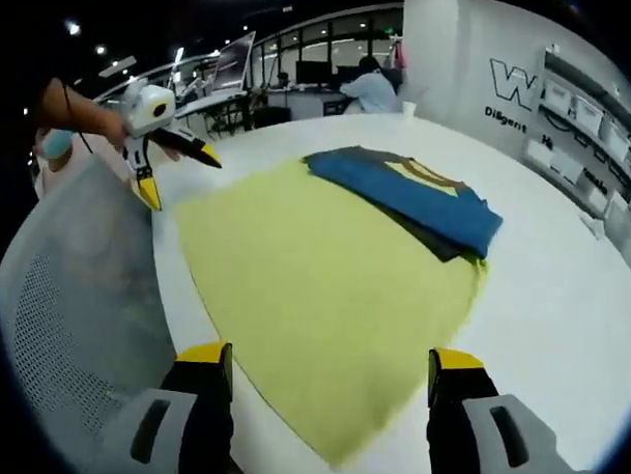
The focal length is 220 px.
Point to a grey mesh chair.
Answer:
[76, 300]

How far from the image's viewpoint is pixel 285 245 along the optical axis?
229 millimetres

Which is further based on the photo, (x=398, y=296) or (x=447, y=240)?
(x=447, y=240)

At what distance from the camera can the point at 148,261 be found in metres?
0.217

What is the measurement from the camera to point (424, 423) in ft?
0.310

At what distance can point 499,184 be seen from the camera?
1.261ft

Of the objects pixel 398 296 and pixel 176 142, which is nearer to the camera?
pixel 398 296

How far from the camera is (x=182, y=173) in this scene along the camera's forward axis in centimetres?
40.5

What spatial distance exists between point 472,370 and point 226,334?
168 mm

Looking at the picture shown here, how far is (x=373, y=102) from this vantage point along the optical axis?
1813mm

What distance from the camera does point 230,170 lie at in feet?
1.275

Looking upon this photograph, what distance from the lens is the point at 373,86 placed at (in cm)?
171.2

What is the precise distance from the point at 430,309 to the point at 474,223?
16.5cm

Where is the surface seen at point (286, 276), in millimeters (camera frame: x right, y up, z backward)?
(-27, -36, -199)

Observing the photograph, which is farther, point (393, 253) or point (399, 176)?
point (399, 176)

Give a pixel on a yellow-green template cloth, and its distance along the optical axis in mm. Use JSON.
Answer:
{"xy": [335, 289], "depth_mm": 186}

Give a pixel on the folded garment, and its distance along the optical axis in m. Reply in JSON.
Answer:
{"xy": [418, 196], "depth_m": 0.295}

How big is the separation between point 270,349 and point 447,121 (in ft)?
8.841

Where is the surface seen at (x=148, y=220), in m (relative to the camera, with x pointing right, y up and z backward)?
(-0.276, 0.031, -0.285)

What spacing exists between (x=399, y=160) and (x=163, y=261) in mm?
441
